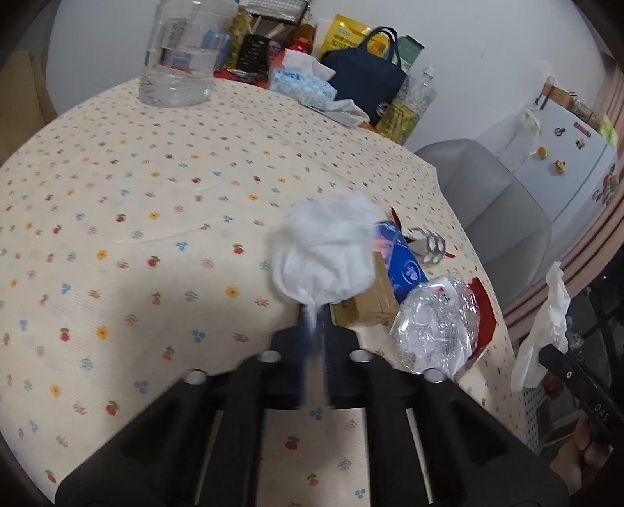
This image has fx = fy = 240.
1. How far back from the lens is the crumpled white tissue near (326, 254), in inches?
4.6 inches
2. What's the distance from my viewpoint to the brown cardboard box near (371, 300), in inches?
5.2 inches
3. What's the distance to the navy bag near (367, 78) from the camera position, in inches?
18.7 inches
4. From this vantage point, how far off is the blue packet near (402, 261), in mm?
178 millimeters
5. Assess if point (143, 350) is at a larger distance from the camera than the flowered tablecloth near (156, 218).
nope
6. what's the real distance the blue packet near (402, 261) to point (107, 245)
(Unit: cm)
21.0 centimeters
